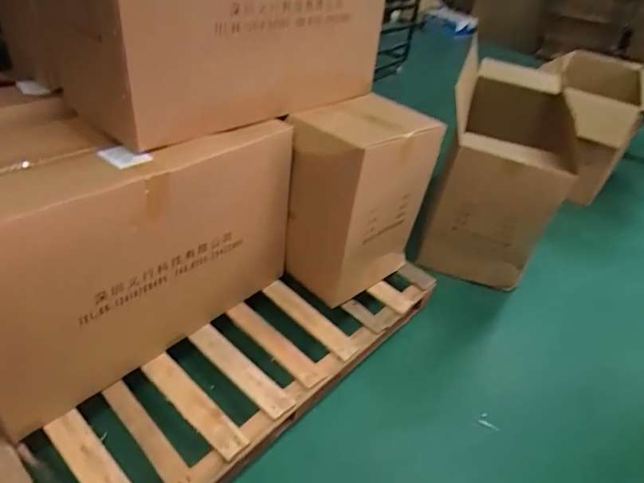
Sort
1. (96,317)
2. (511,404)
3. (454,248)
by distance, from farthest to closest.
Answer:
(454,248) > (511,404) > (96,317)

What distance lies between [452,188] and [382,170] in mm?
389

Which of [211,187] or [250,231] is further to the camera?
[250,231]

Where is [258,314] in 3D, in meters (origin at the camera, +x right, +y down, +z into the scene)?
(-0.183, 0.210, 1.339)

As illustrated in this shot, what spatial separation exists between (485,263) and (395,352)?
45.5cm

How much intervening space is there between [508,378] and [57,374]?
125.7cm

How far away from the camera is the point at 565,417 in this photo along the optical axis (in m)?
1.408

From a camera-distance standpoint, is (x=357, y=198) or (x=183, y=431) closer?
(x=183, y=431)

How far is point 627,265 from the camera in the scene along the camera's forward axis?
2031 millimetres

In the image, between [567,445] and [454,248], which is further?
[454,248]

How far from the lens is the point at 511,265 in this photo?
5.252 feet

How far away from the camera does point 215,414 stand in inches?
42.69

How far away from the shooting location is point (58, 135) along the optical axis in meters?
1.089

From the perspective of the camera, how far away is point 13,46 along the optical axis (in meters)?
1.342

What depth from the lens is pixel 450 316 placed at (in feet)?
5.118

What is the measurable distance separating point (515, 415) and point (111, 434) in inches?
44.13

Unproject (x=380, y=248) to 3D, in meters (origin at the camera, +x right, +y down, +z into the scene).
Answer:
(0.177, 0.020, 1.402)

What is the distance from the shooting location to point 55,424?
102.7 centimetres

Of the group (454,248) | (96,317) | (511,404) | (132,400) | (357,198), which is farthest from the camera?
(454,248)

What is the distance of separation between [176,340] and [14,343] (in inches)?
14.61

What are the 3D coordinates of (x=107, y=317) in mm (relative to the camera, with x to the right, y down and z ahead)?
(-482, 171, 1046)

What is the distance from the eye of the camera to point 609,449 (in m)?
1.353

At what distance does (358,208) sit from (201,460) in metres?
0.725
